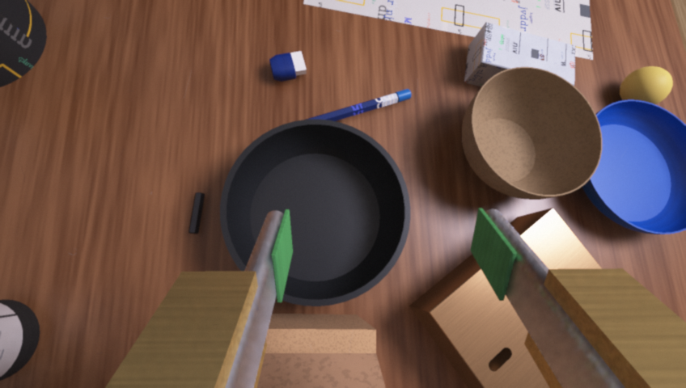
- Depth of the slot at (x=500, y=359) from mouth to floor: 13 mm
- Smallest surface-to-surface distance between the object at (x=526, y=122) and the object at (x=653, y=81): 86 mm
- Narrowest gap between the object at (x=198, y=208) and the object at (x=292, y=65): 113 mm
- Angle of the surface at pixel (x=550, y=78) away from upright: 2°
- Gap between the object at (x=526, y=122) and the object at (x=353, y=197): 59 mm
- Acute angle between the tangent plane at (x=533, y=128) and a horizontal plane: 39°
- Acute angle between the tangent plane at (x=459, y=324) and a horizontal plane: 0°
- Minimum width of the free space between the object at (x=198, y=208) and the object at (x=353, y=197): 29 mm
